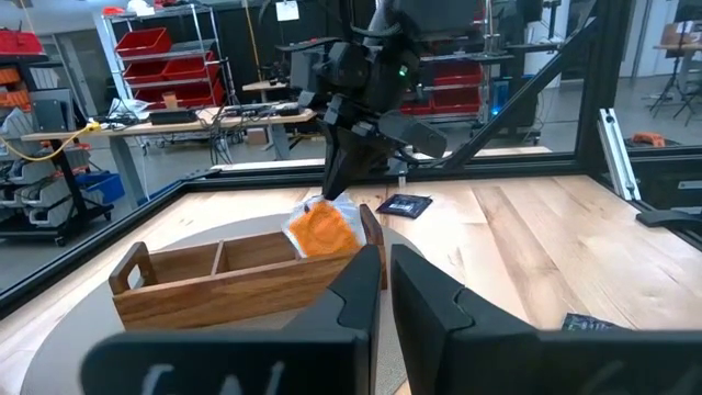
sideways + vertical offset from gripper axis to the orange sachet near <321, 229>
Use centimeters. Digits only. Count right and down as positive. (-4.3, 9.4)
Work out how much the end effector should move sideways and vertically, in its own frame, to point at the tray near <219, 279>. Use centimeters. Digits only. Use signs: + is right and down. (-12.9, 11.6)
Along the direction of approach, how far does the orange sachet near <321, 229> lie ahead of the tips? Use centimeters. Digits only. 23.0
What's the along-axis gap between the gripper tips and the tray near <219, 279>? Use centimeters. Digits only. 17.2
